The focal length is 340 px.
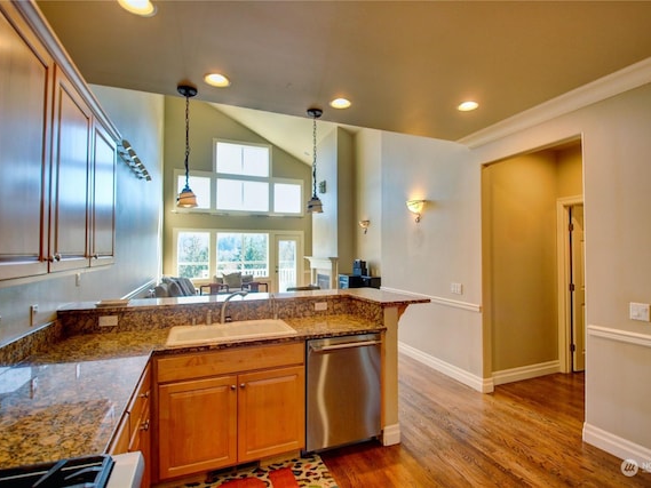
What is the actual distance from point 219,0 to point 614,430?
3.62 m

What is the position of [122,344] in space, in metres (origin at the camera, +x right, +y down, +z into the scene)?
(-1.24, 0.62, 2.13)

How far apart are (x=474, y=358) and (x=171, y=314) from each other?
118 inches

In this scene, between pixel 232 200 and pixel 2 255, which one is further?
pixel 232 200

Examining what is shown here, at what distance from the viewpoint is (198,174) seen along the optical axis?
897cm

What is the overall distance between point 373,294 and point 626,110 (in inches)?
89.4

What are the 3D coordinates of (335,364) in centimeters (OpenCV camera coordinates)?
(8, 85, 237)

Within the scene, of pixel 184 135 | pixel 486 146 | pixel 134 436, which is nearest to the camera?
pixel 134 436

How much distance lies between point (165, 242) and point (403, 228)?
253 inches

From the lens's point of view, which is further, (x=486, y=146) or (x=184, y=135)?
(x=184, y=135)

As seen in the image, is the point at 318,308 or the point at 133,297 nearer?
the point at 318,308

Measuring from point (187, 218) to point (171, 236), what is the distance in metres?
0.58

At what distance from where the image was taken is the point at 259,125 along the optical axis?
348 inches

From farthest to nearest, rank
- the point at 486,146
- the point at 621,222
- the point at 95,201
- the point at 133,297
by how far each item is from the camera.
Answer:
1. the point at 133,297
2. the point at 486,146
3. the point at 621,222
4. the point at 95,201

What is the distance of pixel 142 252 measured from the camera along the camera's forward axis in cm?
538

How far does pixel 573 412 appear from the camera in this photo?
9.68 feet

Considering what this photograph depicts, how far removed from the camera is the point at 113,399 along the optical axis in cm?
137

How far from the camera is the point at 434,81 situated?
2.27 meters

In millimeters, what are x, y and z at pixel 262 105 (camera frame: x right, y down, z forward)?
(-495, -1099, 2698)

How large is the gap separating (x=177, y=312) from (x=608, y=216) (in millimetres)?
3230

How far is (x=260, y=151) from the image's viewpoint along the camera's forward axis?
965 cm

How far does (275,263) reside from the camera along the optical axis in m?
9.61

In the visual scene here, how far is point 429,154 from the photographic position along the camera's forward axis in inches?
170
